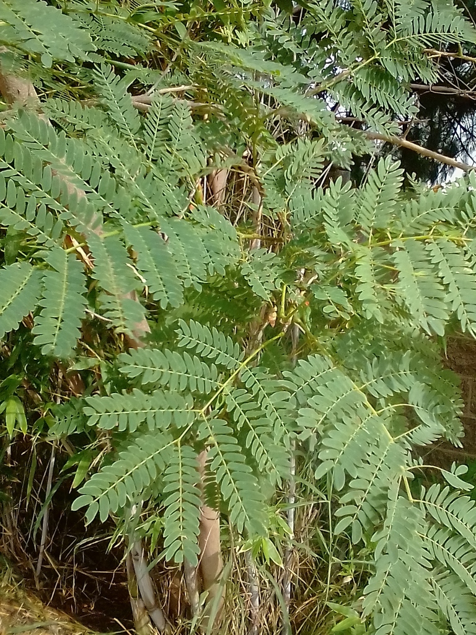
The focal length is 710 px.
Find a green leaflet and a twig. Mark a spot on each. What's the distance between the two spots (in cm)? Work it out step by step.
Green leaflet: pixel (182, 506), depth ≈ 64.1 cm
Twig: pixel (46, 514), depth ≈ 111.2 cm
Offset across the image ≈ 28.8 cm
Depth offset = 111.2 - 64.1 = 47.1 cm
Straight-line distance = sqrt(offset across the image^2 + depth offset^2) = sqrt(28.8^2 + 47.1^2) = 55.2 cm
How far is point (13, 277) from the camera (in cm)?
61.3
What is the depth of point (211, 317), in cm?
75.5
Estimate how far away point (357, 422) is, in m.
0.675
